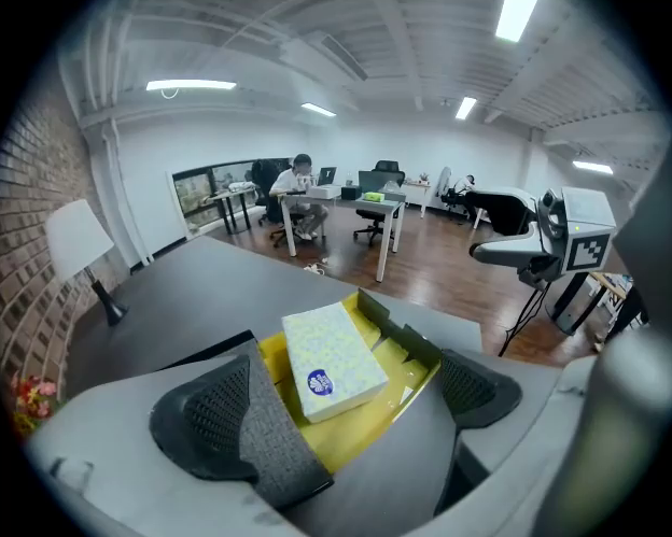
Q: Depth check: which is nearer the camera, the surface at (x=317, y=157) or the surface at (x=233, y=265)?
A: the surface at (x=233, y=265)
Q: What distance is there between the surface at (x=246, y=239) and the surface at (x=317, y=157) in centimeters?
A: 366 centimeters
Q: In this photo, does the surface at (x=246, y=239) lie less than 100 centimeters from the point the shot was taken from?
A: no
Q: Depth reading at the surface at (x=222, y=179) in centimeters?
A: 311 centimeters
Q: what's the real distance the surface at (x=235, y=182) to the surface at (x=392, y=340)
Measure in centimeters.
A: 468 centimeters
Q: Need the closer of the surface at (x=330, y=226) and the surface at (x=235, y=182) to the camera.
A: the surface at (x=330, y=226)
